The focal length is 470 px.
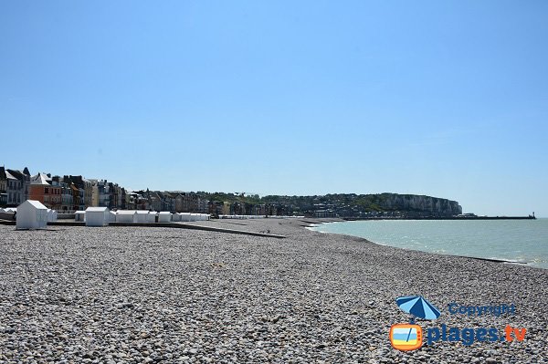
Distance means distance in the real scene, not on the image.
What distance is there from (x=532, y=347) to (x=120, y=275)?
41.3 ft

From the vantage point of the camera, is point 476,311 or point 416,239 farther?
point 416,239

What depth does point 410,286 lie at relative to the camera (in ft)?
60.8

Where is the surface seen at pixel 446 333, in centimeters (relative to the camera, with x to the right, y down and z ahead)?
(386, 340, 1063)

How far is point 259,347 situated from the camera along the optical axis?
29.0 feet

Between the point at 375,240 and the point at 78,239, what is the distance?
45884 millimetres

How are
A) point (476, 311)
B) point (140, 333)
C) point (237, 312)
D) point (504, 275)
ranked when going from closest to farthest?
point (140, 333), point (237, 312), point (476, 311), point (504, 275)

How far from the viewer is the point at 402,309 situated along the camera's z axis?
12859 mm

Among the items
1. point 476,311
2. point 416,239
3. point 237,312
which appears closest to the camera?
point 237,312

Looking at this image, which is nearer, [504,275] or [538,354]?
[538,354]

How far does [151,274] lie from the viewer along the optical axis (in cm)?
1703

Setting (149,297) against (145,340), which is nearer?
(145,340)

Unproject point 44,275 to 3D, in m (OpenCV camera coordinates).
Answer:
(-7.57, 3.07, 15.62)

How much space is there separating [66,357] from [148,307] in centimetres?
388

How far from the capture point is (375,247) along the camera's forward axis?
140 feet

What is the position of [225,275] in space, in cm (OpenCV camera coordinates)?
(-180, 346, 1745)

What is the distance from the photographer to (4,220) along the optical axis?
50812 millimetres

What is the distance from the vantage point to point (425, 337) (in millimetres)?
10203

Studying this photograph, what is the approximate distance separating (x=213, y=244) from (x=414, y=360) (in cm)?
2406

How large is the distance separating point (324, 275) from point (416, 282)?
401 cm

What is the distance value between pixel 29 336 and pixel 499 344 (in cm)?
938

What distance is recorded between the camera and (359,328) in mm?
10531

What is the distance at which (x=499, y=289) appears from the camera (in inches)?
779
